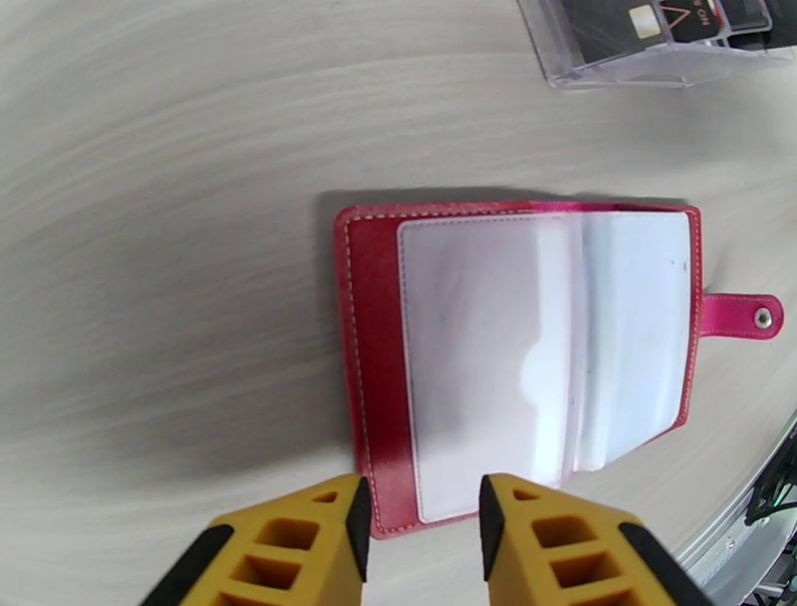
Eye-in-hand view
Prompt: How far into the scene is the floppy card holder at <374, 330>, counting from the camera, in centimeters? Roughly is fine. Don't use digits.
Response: Eleven centimetres

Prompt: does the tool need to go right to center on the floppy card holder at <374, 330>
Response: No

